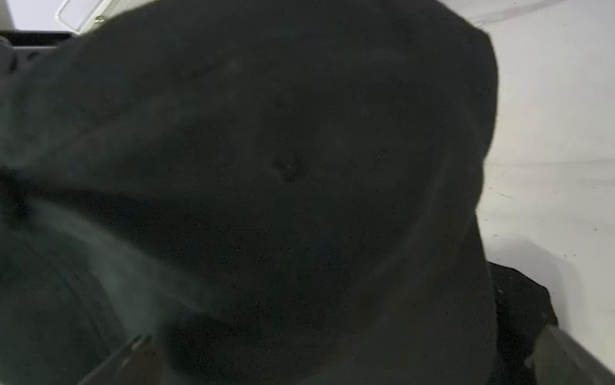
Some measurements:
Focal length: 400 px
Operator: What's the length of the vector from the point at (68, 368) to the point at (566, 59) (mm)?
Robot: roughly 519 mm
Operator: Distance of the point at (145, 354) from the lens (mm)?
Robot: roughly 97 mm
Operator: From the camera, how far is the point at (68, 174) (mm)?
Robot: roughly 91 mm
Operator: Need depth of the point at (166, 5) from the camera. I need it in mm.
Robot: roughly 88 mm
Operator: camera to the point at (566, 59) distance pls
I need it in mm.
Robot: roughly 429 mm
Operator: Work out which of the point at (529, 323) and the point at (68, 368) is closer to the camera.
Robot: the point at (68, 368)
